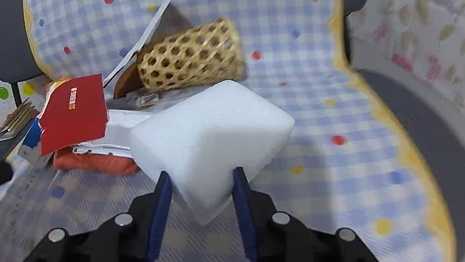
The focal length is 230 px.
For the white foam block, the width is 69 mm.
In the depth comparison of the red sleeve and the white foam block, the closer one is the white foam block.
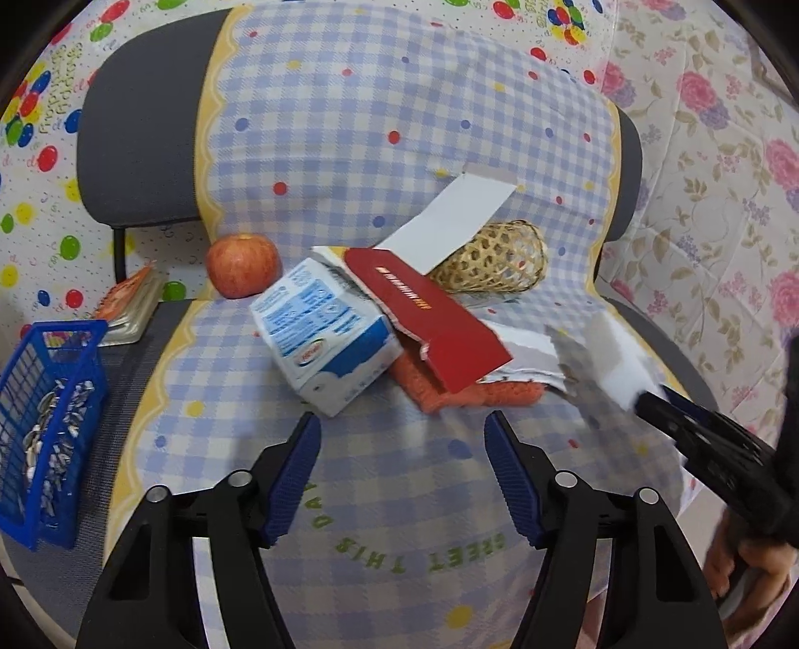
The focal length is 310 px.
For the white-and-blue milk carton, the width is 69 mm.
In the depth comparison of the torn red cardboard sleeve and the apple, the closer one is the torn red cardboard sleeve.
